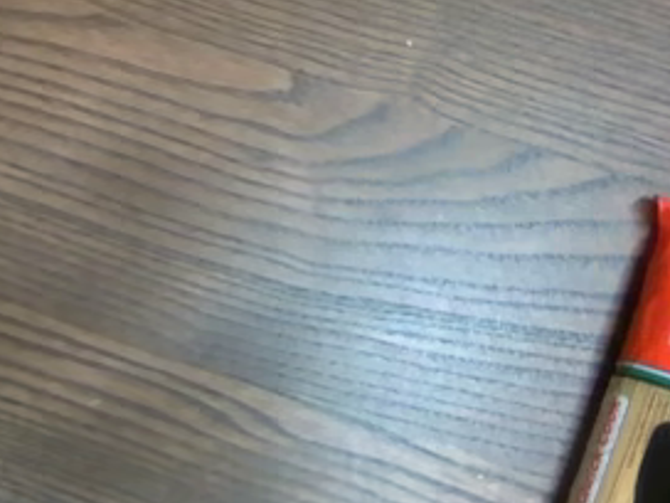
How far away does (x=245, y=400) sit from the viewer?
304 mm

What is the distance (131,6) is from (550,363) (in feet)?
0.706

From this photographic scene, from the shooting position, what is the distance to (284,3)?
0.322 meters

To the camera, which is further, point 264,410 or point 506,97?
point 506,97

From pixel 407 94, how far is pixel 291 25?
5.4cm

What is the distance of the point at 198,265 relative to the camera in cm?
30.6

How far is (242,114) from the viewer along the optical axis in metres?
0.315

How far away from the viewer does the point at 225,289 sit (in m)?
0.307

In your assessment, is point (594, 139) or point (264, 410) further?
point (594, 139)

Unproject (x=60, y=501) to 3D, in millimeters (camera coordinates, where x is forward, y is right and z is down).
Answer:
(290, -102, 92)

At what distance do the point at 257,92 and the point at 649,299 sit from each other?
16.4cm

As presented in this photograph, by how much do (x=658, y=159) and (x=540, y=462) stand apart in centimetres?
12.7

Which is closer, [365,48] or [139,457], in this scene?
[139,457]

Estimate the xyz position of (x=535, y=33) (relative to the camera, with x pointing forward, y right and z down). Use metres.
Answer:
(0.336, 0.080, -0.089)

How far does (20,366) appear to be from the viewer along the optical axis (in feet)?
0.959

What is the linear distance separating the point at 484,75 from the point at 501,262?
75mm

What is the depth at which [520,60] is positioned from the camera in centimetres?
33.4

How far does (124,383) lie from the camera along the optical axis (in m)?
0.298

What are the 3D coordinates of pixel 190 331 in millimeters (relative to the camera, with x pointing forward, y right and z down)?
(303, -55, 30)

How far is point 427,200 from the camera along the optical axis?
1.057ft

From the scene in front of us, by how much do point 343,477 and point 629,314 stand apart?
126mm
